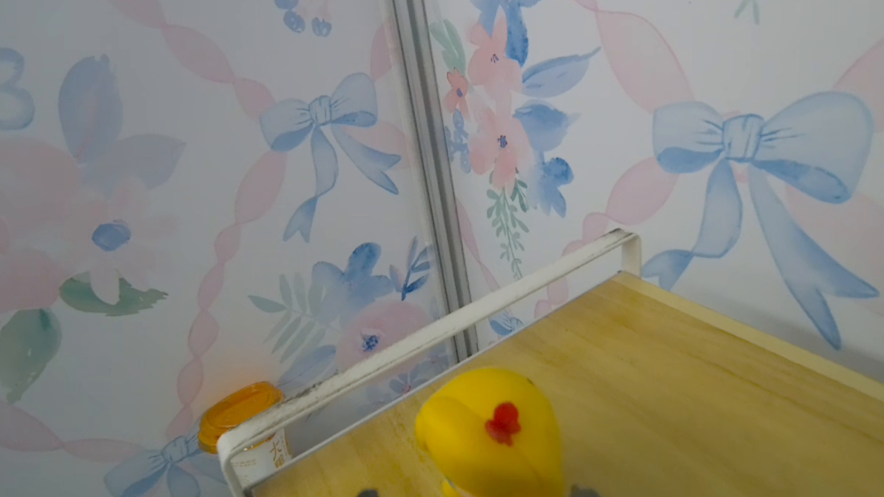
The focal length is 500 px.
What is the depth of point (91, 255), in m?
0.479
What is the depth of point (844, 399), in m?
0.173
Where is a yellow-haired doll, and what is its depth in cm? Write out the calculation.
Pixel: (487, 428)
Edge pixels: (431, 457), (560, 447)
Size in the image = √((560 − 431)² + (457 − 447)²) = 129 px
Real size ≈ 3.2 cm
Depth = focal length × real size / size in the image = 500 × 3.2 / 129 = 12.4 cm
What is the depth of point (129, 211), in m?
0.488
